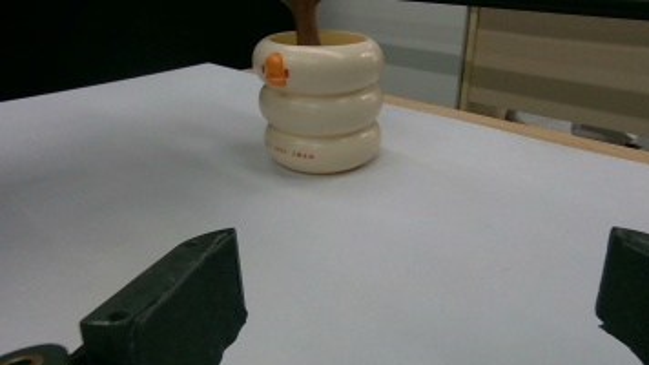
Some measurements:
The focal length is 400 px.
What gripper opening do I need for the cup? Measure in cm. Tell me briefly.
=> Around 9.7 cm, I'd say.
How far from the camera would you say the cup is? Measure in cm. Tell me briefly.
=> 29.7 cm.
